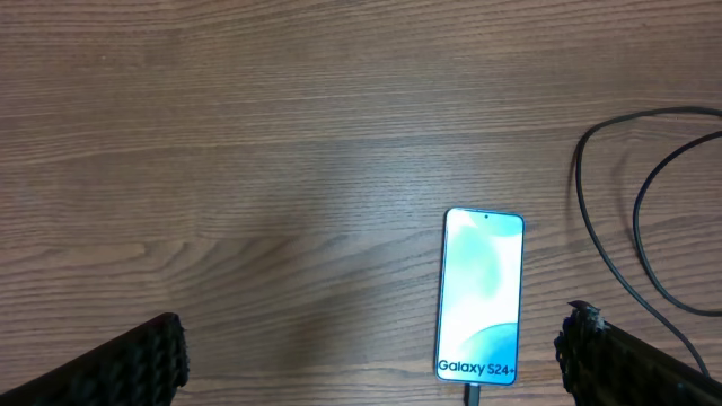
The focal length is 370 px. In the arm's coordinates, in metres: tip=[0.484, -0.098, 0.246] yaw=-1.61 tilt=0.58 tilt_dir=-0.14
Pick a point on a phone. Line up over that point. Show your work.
Phone: at (480, 302)
Spot straight below the gripper: (341, 272)
Error right in the picture ≈ 0.130 m
Error up in the picture ≈ -0.026 m
Picture right, in the arm's axes = (cos(yaw), sin(yaw)) = (cos(-1.61), sin(-1.61)) = (-0.039, -0.999)
Picture up, in the arm's axes = (-sin(yaw), cos(yaw)) = (0.999, -0.039)
Move = error right × picture right + error up × picture up = 0.130 × (-0.039, -0.999) + (-0.026) × (0.999, -0.039) = (-0.031, -0.129) m
Target = tip + move = (0.484, -0.098) + (-0.031, -0.129) = (0.453, -0.227) m
Distance to move = √((-0.031)² + (-0.129)²) = 0.133 m
Lined up to begin with (within 0.02 m)? 0.133 ≥ 0.02, so no
